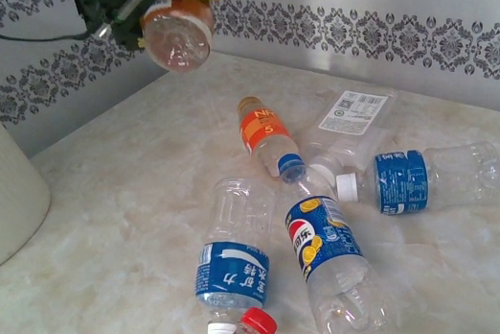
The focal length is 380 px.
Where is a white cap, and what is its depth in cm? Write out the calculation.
Position in the image: (347, 181)
Edges: (346, 174), (348, 201)
Apparent size = sqrt((348 - 346)^2 + (201 - 174)^2) = 27 px
Physical size: about 2.8 cm
Distance = focal length * physical size / apparent size = 380 * 2.8 / 27 = 39.4 cm
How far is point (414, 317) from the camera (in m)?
0.329
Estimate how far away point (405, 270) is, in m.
0.362
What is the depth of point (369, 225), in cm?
40.7
